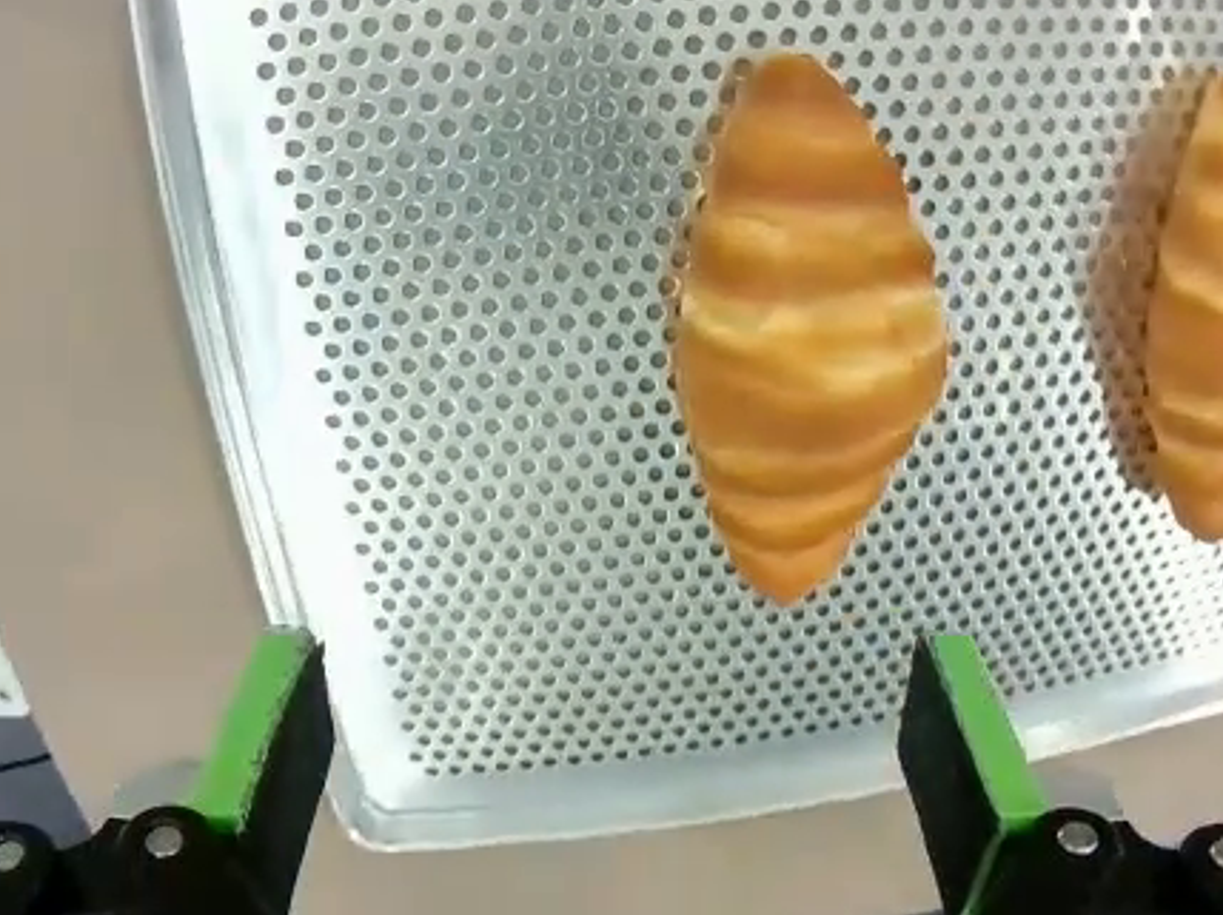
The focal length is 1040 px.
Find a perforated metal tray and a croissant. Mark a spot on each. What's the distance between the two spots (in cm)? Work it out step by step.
Perforated metal tray: pixel (434, 69), depth: about 25.2 cm
Croissant: pixel (808, 346), depth: about 23.5 cm
Difference in the image plane: about 11.4 cm
Depth difference = 25.2 - 23.5 = 1.7 cm
Distance = sqrt(difference in the image plane^2 + depth difference^2) = sqrt(11.4^2 + 1.7^2) = 11.5 cm
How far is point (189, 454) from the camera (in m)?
0.286
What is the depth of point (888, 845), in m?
0.364
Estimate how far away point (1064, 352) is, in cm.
29.3
